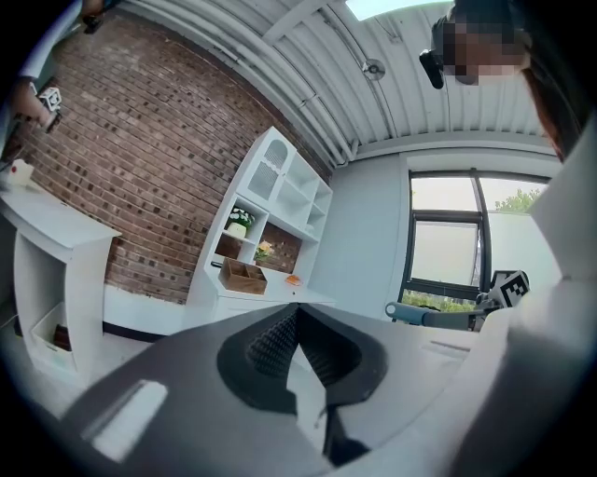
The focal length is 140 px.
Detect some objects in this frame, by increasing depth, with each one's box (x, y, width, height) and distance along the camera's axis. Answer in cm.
- white desk: [184, 266, 151, 62], 47.8 cm
- wooden box: [219, 258, 48, 36], 68.7 cm
- potted white flower plant: [227, 208, 28, 30], 92.7 cm

